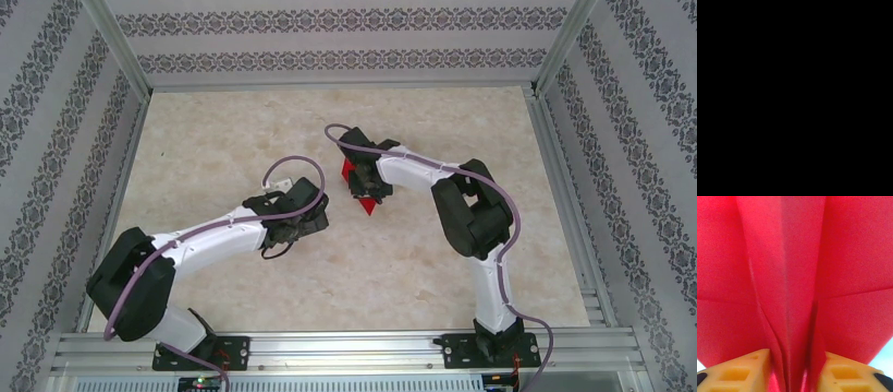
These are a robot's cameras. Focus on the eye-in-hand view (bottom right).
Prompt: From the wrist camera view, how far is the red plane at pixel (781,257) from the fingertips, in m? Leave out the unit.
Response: 0.059

